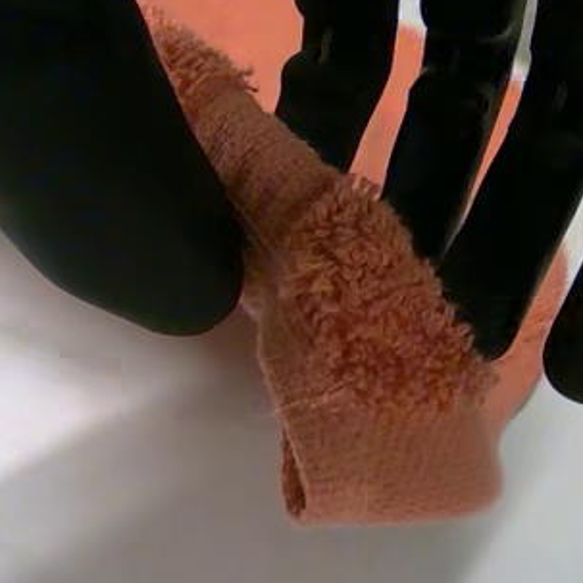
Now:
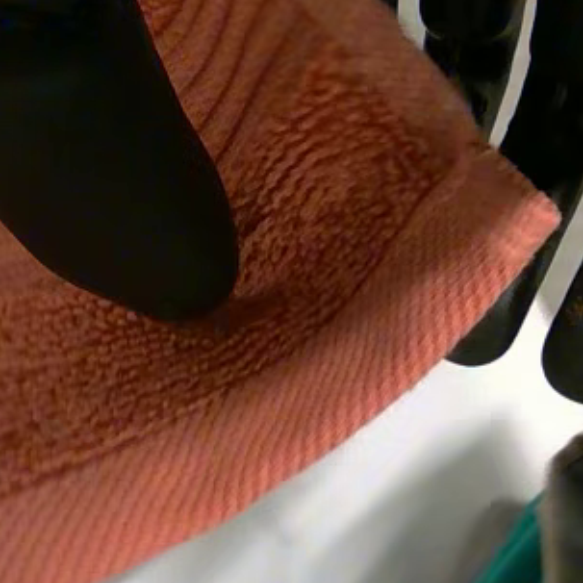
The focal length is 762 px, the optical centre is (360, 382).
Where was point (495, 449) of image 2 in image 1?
out of view
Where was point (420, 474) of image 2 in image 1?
out of view
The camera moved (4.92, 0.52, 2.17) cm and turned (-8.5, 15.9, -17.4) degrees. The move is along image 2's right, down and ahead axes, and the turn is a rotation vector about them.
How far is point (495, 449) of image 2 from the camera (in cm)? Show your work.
Match in image 1: out of view, so can't triangulate
Estimated depth ≈ 38.6 cm
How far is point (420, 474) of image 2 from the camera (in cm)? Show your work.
Match in image 1: out of view, so can't triangulate
Estimated depth ≈ 31.7 cm
